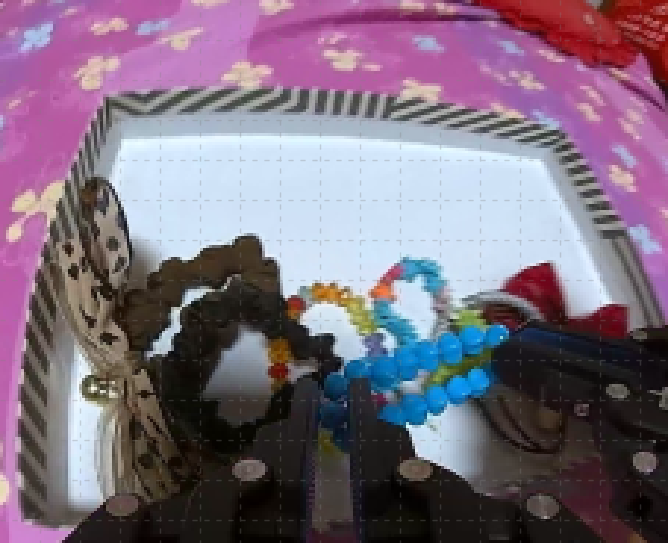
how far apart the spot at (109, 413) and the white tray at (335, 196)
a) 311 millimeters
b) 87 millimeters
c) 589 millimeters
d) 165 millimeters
d) 165 millimeters
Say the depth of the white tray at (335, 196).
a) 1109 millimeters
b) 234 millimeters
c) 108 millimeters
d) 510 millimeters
b) 234 millimeters
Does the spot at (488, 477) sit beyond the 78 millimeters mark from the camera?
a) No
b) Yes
b) Yes
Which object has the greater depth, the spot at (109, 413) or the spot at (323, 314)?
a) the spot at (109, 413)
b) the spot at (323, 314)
b) the spot at (323, 314)
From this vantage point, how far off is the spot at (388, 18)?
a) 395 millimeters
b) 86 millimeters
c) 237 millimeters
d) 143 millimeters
a) 395 millimeters
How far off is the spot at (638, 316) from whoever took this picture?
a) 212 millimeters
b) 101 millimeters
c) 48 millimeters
a) 212 millimeters
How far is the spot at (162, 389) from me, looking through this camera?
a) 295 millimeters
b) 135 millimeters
b) 135 millimeters
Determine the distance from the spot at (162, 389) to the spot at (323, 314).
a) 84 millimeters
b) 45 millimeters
a) 84 millimeters
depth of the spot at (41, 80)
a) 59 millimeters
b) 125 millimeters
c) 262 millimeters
c) 262 millimeters
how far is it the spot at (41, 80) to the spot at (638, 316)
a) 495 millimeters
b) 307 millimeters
a) 495 millimeters
